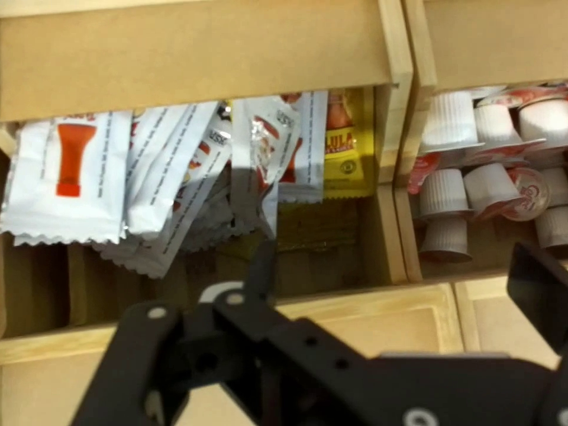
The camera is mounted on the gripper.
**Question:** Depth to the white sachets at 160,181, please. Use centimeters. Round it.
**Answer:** 19

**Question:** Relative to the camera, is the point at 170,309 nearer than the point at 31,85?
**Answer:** yes

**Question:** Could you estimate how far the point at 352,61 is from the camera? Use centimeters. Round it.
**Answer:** 18

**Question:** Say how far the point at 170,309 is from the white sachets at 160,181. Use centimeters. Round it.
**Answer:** 9

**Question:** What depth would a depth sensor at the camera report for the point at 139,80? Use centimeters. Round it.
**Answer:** 18

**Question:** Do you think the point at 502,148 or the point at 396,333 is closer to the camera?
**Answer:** point at 396,333

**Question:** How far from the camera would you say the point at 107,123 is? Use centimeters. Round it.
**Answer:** 18

